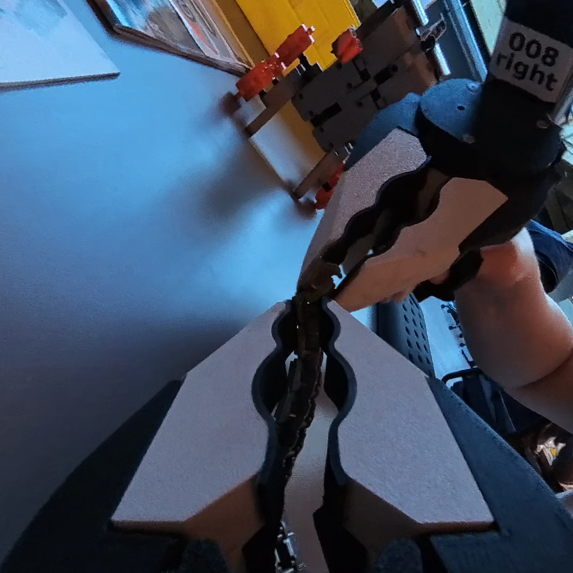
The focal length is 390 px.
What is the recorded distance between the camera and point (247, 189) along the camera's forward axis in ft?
0.946

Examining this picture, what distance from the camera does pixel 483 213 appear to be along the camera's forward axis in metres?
0.172

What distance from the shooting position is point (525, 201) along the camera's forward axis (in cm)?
17.6

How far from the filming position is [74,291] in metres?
0.135

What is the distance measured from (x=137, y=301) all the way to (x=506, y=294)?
10.68 inches

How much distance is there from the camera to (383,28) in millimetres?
300

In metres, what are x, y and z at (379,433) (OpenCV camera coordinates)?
(0.019, 0.031, 0.076)

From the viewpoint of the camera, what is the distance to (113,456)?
0.074 m

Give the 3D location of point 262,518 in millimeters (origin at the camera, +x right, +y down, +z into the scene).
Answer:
(-5, 45, 69)

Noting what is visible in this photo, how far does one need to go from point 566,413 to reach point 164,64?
0.452 meters

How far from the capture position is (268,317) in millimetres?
121

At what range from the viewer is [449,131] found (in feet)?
0.637

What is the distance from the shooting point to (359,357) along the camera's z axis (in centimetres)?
10.0

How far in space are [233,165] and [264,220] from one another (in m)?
0.042

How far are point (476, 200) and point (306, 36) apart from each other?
0.794 feet

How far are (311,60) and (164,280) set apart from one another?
445 millimetres

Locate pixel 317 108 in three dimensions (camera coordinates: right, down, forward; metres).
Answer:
(0.029, -0.154, 0.366)
